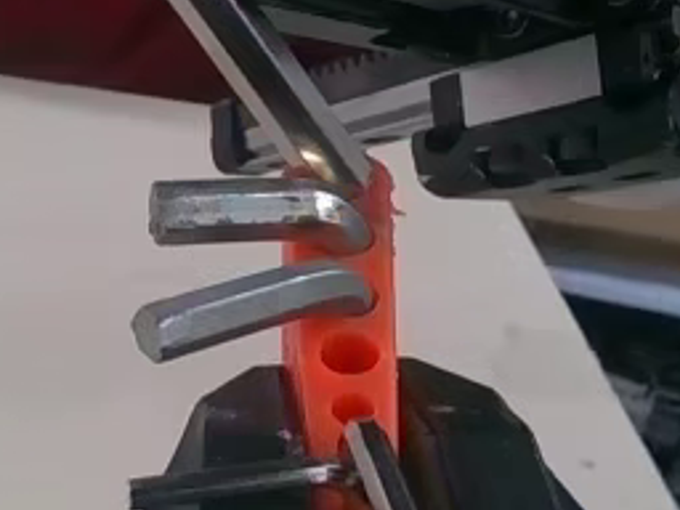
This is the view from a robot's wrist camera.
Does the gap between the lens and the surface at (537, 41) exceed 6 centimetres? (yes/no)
Yes.
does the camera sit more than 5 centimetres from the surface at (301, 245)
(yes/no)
Yes.
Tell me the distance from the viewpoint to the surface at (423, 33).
11.9 centimetres.
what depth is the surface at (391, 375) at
8.1 centimetres.
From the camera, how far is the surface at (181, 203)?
7.3 centimetres.
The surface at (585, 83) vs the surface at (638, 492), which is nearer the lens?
The surface at (585, 83).
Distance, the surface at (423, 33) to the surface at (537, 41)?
1.2 centimetres.
